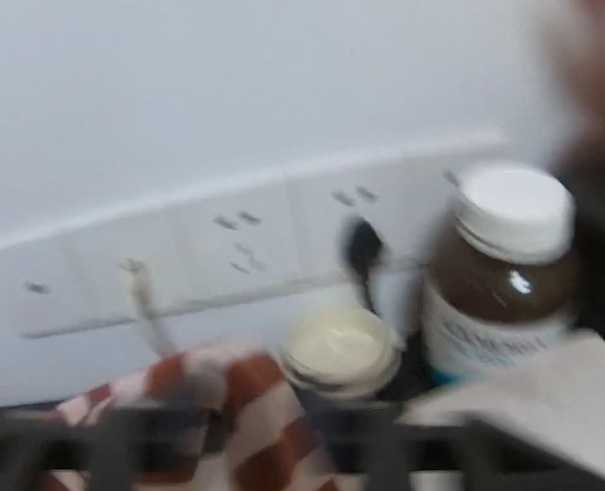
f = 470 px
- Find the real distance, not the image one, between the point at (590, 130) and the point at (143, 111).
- 369 mm
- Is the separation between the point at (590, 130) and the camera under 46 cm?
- yes
